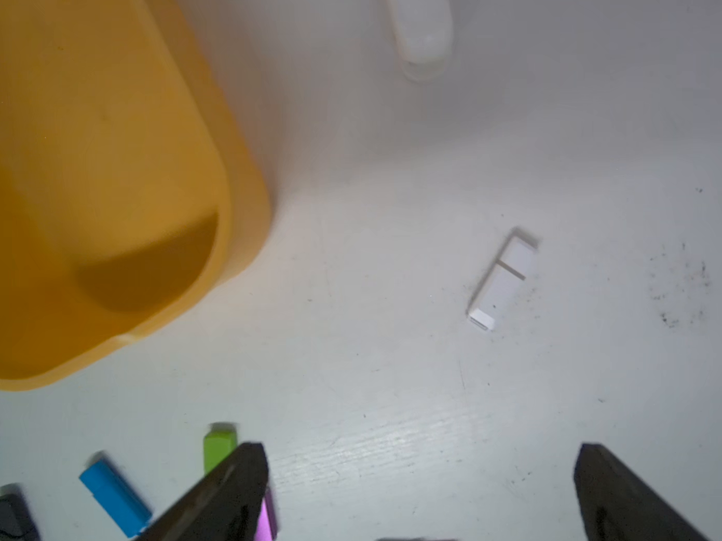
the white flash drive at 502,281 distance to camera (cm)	20.1
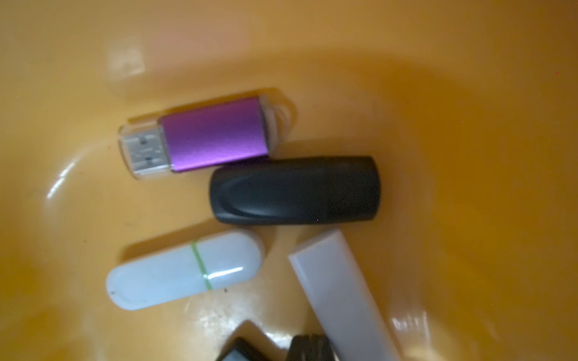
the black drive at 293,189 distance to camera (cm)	8.2
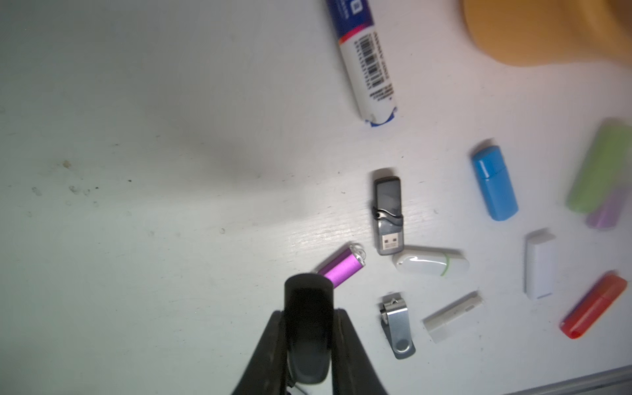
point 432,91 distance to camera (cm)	13.5
